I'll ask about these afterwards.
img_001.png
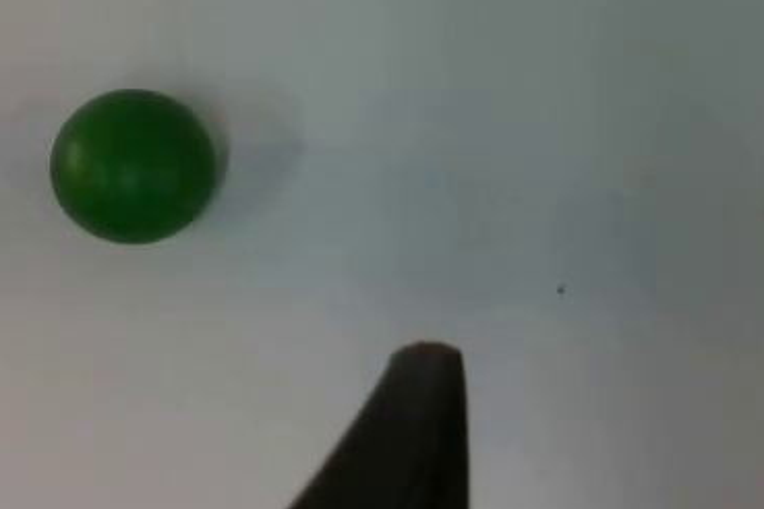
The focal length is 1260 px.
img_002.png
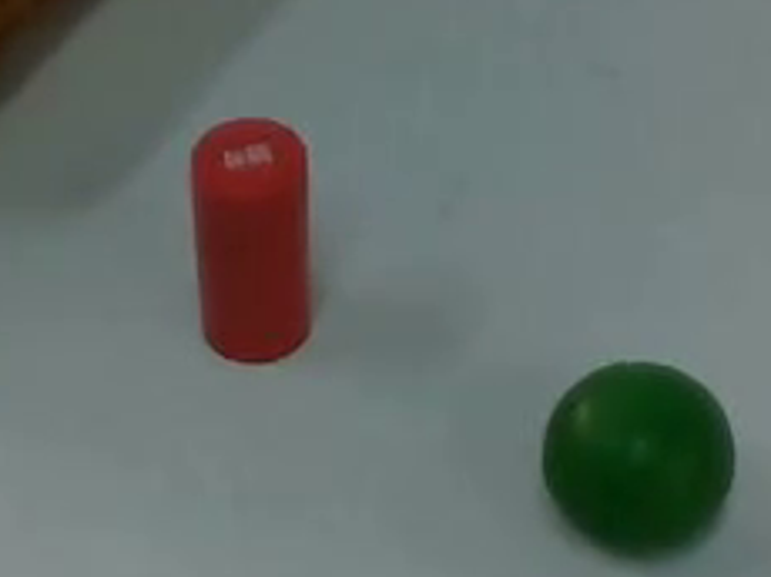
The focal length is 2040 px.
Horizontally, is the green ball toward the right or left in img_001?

left

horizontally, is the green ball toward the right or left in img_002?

right

